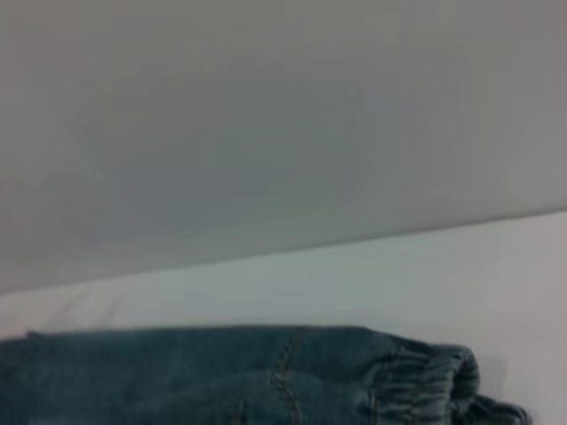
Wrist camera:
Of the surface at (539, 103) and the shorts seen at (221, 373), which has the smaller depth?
surface at (539, 103)
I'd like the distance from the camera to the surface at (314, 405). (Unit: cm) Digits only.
32.0
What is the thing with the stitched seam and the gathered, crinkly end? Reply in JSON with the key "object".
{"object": "denim garment"}
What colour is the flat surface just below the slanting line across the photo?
That surface is white.
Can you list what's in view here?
denim clothing, a pale surface, a plain backdrop
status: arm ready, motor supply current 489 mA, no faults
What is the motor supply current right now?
The motor supply current is 489 mA.
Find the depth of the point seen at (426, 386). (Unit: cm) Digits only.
27.9
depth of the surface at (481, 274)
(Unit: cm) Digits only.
36.8
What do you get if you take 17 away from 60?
43
